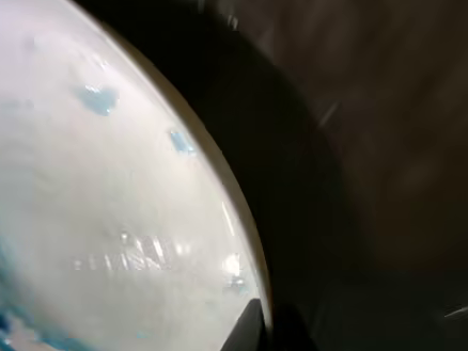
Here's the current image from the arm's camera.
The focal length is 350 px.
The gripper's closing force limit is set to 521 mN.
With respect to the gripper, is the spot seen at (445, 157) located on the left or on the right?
right
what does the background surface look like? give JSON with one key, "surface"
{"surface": "dark, brownish-black"}
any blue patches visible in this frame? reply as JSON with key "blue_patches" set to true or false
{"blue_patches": true}
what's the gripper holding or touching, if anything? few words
rim of a white dish
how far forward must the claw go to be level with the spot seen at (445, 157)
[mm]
around 10 mm
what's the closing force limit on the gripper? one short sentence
The gripper's closing force limit is 521 mN.
